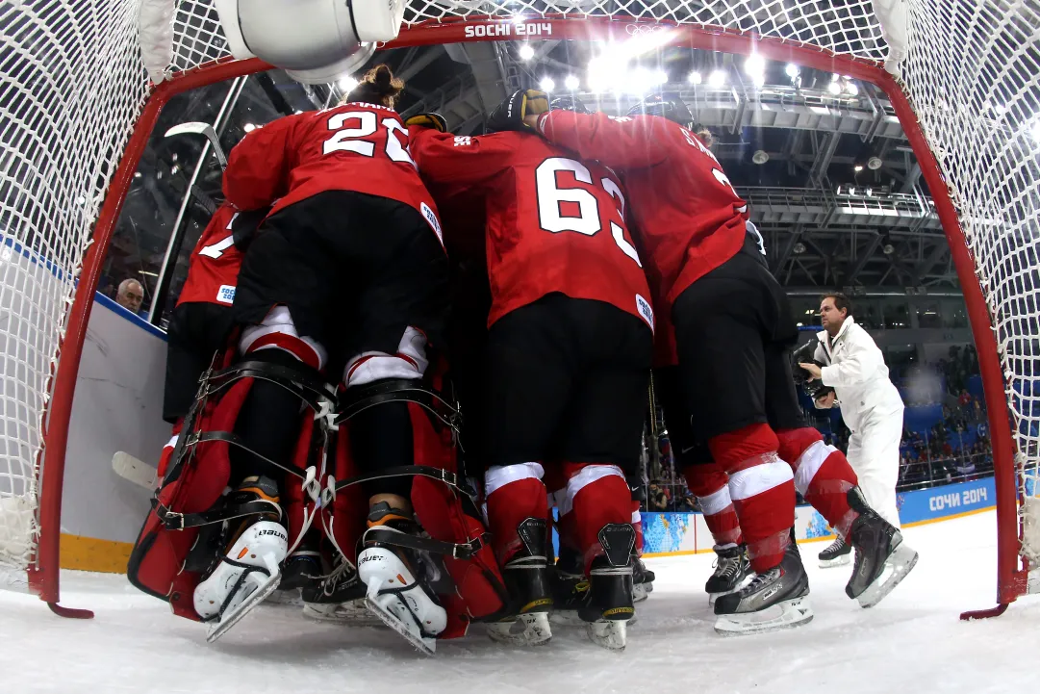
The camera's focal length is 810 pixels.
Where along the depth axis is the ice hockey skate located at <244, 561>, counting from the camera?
Approximately 142.9 cm
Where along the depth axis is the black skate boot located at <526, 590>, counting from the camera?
Approximately 165.3 cm
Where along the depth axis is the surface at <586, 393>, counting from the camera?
Approximately 183.4 cm
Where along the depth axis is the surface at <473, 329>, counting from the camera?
Approximately 225.2 cm
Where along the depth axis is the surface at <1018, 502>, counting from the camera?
Approximately 164.9 cm
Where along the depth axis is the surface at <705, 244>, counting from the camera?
Approximately 194.5 cm
